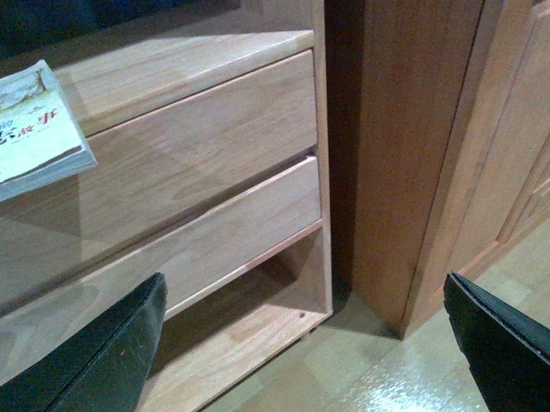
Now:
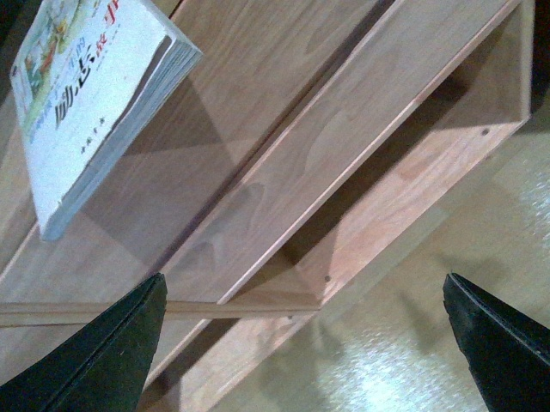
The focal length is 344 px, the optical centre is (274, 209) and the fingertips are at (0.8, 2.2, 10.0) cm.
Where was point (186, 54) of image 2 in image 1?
[87, 160]
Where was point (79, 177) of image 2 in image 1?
out of view
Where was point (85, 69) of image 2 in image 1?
[2, 139]
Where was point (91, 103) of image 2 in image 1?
out of view
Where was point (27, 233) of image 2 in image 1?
out of view
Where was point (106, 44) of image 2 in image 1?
[31, 132]
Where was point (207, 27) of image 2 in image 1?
[109, 153]
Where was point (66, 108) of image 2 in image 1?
out of view
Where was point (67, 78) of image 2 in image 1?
out of view
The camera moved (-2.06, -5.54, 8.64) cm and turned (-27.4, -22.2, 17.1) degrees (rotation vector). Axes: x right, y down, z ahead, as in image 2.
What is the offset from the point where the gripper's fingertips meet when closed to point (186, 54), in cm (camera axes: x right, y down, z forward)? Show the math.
Match in image 1: (87, 160)
Lens distortion: small, but the parallax is too slight for a reliable depth
Estimated depth ≈ 16.7 cm
Right of the camera = (x - centre x) * depth / focal length = (186 - 274) * 16.7 / 344 = -4.3 cm
Down from the camera = (y - centre y) * depth / focal length = (54 - 209) * 16.7 / 344 = -7.5 cm
From the fingertips = (right, down, depth) - fingertips = (-4.3, -7.5, 16.7) - (0.8, 2.2, 10.0) = (-5.1, -9.7, 6.7) cm
Would closing now pinch that exact spot? no
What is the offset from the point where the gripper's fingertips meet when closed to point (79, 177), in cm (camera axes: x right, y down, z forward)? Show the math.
Match in image 1: out of view, so can't triangulate
Estimated depth ≈ 18.5 cm
Right of the camera = (x - centre x) * depth / focal length = (79 - 274) * 18.5 / 344 = -10.5 cm
Down from the camera = (y - centre y) * depth / focal length = (177 - 209) * 18.5 / 344 = -1.7 cm
From the fingertips = (right, down, depth) - fingertips = (-10.5, -1.7, 18.5) - (0.8, 2.2, 10.0) = (-11.3, -3.9, 8.5) cm
Would closing now pinch that exact spot? no
